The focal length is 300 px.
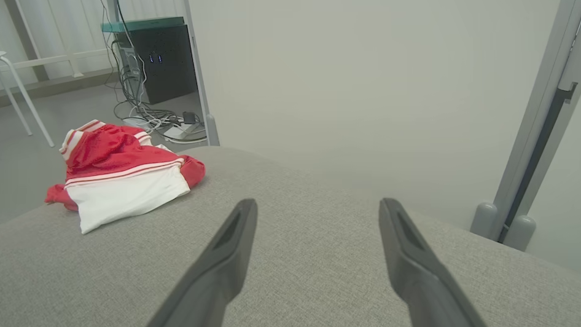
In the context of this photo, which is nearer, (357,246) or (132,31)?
(357,246)

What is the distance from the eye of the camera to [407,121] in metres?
0.67

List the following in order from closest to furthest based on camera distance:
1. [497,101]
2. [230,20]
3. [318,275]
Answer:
[318,275] → [497,101] → [230,20]

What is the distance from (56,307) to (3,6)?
2.95 meters

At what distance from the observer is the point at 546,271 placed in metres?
0.30

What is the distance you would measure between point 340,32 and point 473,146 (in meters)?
0.38

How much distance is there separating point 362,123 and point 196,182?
447mm

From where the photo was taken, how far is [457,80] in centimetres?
56.8

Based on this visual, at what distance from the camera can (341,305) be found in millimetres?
262

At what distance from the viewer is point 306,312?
0.26 metres

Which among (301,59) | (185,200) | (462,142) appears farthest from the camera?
(301,59)

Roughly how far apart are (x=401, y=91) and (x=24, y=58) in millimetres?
2931

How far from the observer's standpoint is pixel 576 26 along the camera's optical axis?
0.43m

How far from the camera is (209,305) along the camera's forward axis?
6.9 cm

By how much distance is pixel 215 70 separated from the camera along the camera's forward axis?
1056 millimetres

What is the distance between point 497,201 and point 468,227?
0.312 feet

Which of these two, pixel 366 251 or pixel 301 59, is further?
pixel 301 59

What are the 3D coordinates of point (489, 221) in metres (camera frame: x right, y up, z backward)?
(0.426, -0.124, -0.612)

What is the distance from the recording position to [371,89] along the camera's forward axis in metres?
0.70

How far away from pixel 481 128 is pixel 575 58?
177 millimetres

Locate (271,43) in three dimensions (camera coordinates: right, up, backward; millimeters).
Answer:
(-53, 327, -849)

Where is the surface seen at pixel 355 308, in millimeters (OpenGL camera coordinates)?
(58, -129, -259)

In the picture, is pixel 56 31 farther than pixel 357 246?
Yes
